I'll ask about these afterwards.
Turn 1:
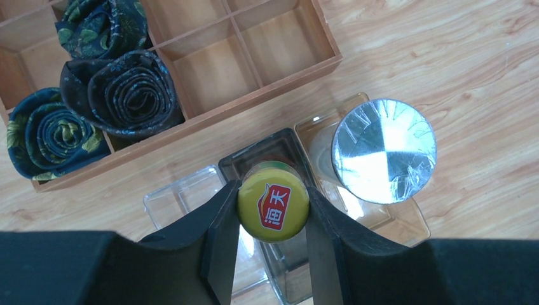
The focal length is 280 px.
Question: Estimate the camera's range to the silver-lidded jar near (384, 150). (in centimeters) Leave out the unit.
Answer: 17.5

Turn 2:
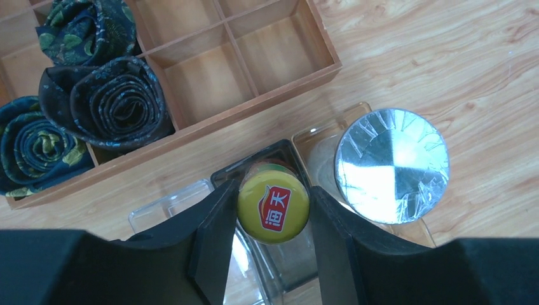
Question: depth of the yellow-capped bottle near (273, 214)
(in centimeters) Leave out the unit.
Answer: 12.0

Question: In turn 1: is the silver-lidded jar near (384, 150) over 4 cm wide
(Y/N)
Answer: Y

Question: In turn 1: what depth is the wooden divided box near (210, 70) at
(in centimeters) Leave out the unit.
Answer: 32.6

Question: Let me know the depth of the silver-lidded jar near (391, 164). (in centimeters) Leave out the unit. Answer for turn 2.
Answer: 15.8

